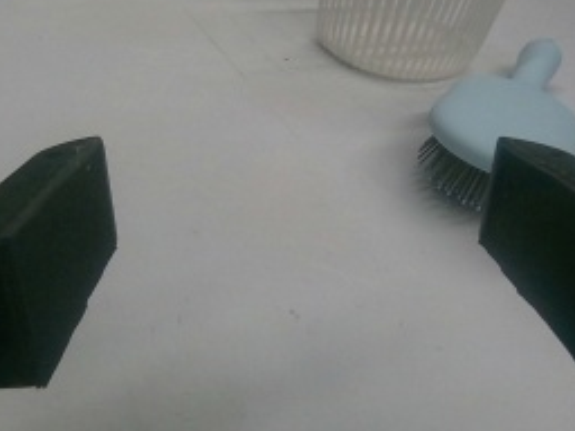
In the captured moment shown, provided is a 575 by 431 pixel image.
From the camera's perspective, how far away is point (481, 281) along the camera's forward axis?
215mm

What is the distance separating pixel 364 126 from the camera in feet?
0.952

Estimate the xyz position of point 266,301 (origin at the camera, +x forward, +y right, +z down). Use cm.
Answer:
(18.6, -0.8, 3.3)

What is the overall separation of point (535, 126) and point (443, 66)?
4.55 inches

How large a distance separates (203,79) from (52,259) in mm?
239

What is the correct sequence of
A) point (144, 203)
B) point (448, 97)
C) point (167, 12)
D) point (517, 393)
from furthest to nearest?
1. point (167, 12)
2. point (448, 97)
3. point (144, 203)
4. point (517, 393)

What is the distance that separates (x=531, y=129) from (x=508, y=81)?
0.191ft

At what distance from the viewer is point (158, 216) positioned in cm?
20.6

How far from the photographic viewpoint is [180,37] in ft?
1.092

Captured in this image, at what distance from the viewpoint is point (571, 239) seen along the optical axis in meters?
0.083

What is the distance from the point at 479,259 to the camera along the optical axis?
226 millimetres

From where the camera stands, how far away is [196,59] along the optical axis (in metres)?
0.314

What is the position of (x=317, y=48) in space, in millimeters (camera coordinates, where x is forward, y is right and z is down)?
(358, 22, -124)

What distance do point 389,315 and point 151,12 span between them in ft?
0.941

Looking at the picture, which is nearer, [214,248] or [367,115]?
[214,248]

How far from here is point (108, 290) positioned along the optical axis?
0.574 ft

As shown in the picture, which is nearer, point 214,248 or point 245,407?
point 245,407

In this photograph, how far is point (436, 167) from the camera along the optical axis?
253mm

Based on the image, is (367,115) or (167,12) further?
(167,12)

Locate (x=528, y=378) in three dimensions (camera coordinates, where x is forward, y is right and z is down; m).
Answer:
(0.184, 0.089, 0.060)

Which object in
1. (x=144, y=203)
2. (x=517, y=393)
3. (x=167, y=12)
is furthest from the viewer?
(x=167, y=12)
